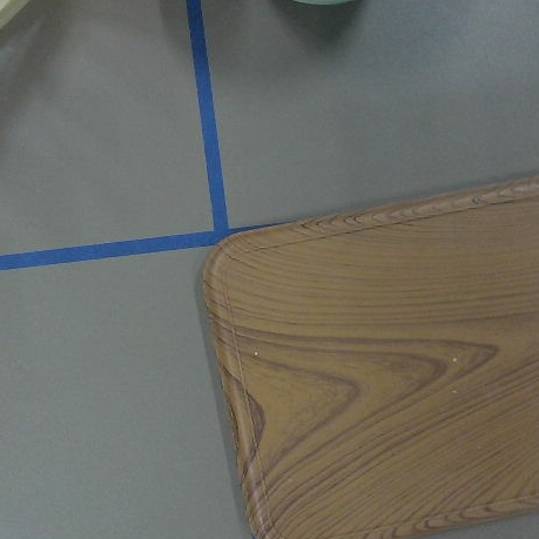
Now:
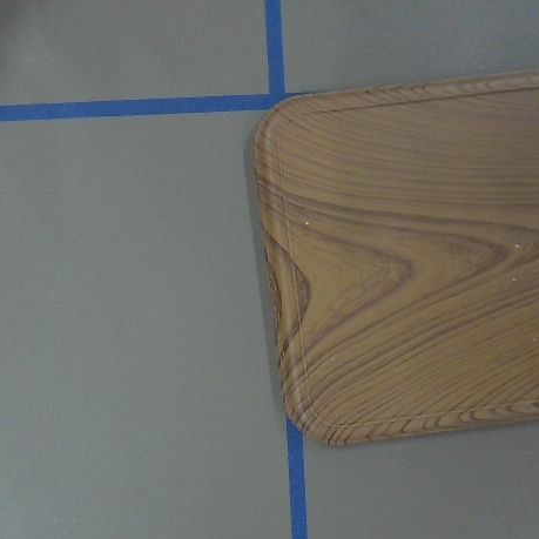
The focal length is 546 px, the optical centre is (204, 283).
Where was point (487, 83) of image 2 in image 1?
[414, 210]
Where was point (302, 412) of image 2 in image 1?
[265, 533]
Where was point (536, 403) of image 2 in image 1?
[486, 508]
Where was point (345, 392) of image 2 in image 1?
[304, 511]
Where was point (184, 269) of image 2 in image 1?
[146, 401]
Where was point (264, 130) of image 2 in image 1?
[210, 269]
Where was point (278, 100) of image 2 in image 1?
[222, 237]
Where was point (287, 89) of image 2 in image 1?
[230, 225]
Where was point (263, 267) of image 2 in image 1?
[219, 394]
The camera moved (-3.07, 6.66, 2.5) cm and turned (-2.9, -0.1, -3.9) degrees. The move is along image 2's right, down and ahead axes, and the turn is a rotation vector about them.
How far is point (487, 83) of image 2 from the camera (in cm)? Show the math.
Same point in image 1: (414, 210)
Lens distortion: small
With the camera's turn undone = (414, 210) rotated by (2.9, 0.1, 3.9) degrees = (422, 196)
Disparity in y = 196 - 83 = 113 px
Pixels from centre = 196 - 283 = -87 px
Depth = (focal length * move down - pixels from centre * move ahead) / disparity = (546 * 6.66 - (-87) * 2.5) / 113 = (3636.36 - (-217.5)) / 113 = 3853.86 / 113 = 34.1 cm
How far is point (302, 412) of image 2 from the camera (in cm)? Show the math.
Same point in image 1: (265, 533)
Lens distortion: small
With the camera's turn undone = (265, 533) rotated by (2.9, 0.1, 3.9) degrees = (249, 504)
Disparity in y = 504 - 412 = 92 px
Pixels from centre = 504 - 283 = 221 px
Depth = (focal length * move down - pixels from centre * move ahead) / disparity = (546 * 6.66 - 221 * 2.5) / 92 = (3636.36 - 552.5) / 92 = 3083.86 / 92 = 33.5 cm
